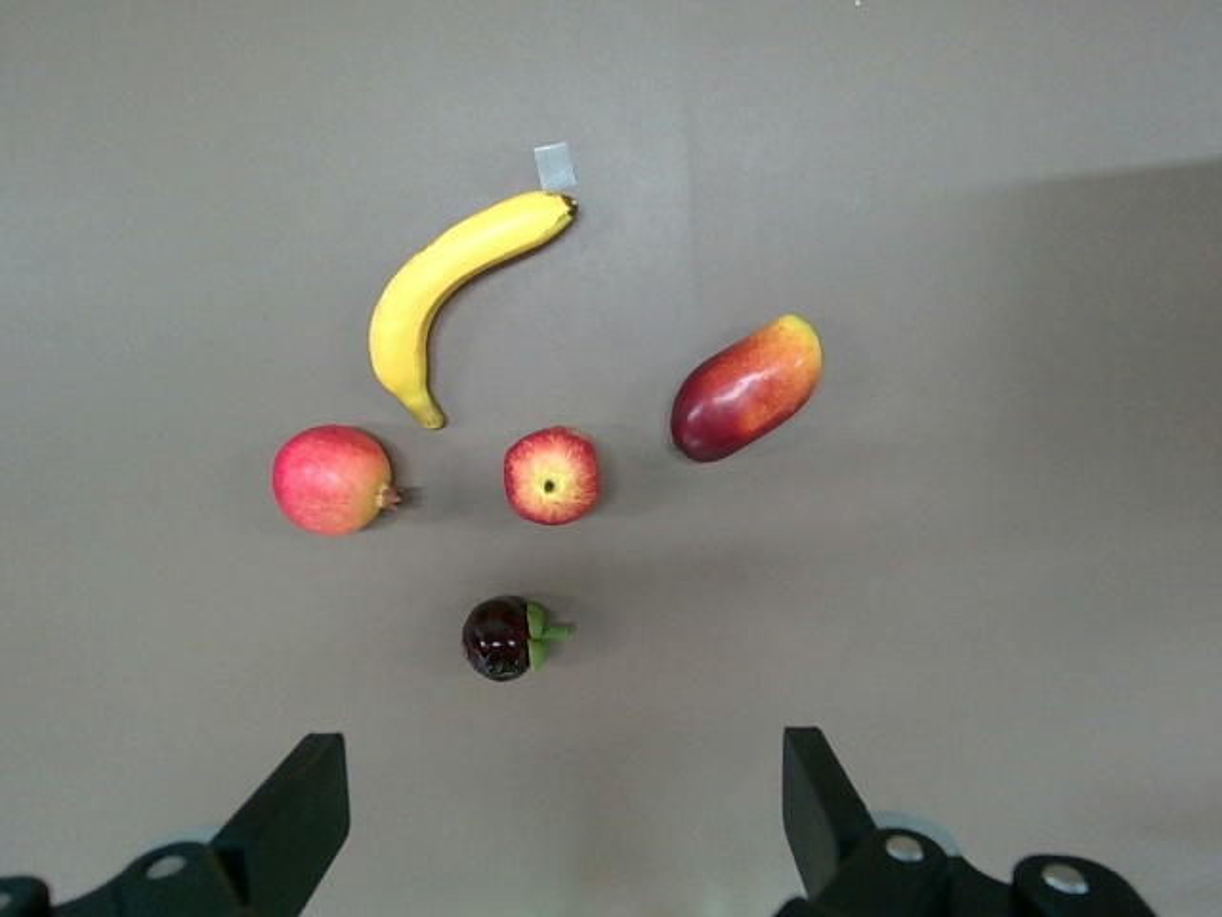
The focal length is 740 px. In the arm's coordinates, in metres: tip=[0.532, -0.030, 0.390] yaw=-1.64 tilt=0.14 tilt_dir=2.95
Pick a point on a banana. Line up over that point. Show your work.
Banana: pixel (531, 218)
Spot straight below the gripper: (611, 433)
Offset right in the image ≈ -0.049 m
Offset up in the image ≈ 0.150 m
Image right, in the arm's axes = (cos(yaw), sin(yaw)) = (cos(-1.64), sin(-1.64)) = (-0.069, -0.998)
Image up, in the arm's axes = (-sin(yaw), cos(yaw)) = (0.998, -0.069)
Move = offset right * image right + offset up * image up = -0.049 * (-0.069, -0.998) + 0.150 * (0.998, -0.069) = (0.153, 0.039) m
Target = tip + move = (0.532, -0.030) + (0.153, 0.039) = (0.685, 0.009) m
Length of the move = sqrt(0.153^2 + 0.039^2) = 0.158 m
Lined up before the move (within 0.02 m)? 0.158 >= 0.02, so no
